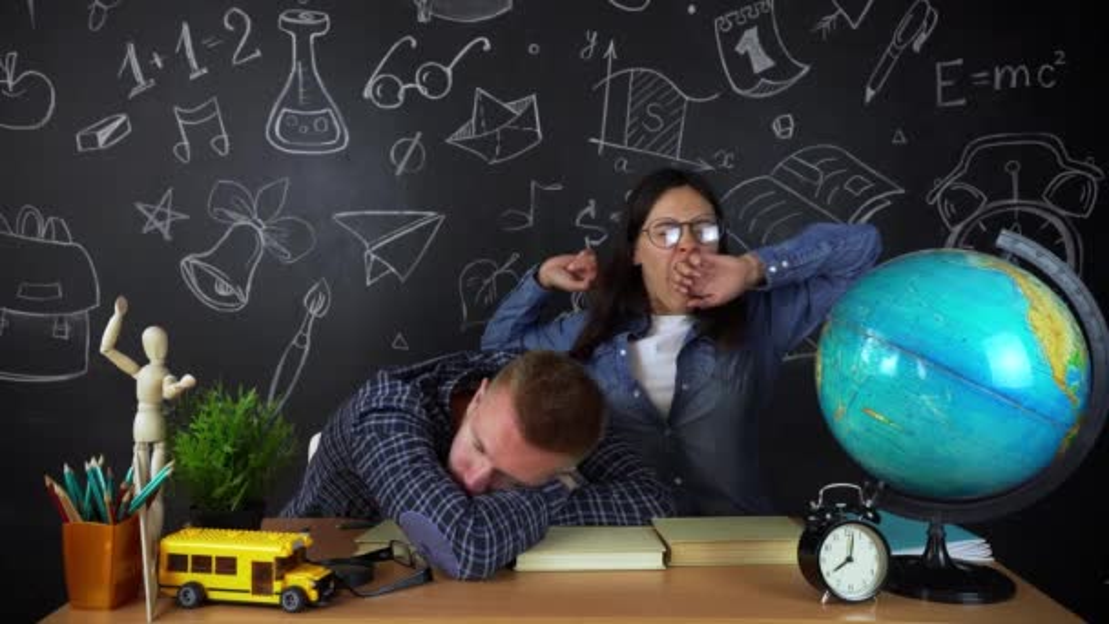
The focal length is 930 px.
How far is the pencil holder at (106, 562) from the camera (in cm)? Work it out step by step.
Opposite edges: (101, 523), (101, 609)
Real size ≈ 12.3 cm
Size in pixels = 609 - 523 = 86 px
Depth = focal length · real size / size in pixels = 930 · 12.3 / 86 = 133.0 cm
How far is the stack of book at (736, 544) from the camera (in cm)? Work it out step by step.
Opposite edges: (653, 528), (802, 526)
Real size ≈ 25.4 cm
Size in pixels = √((802 - 653)² + (528 - 526)²) = 149 px
Depth = focal length · real size / size in pixels = 930 · 25.4 / 149 = 158.5 cm
